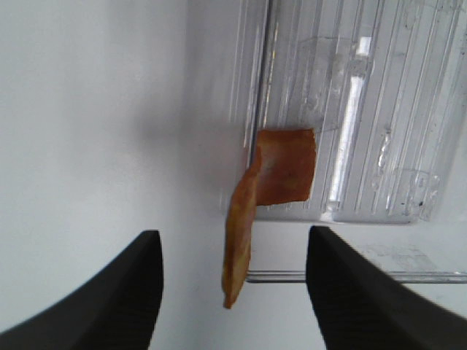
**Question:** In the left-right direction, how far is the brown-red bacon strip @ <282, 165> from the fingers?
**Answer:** 29 mm right

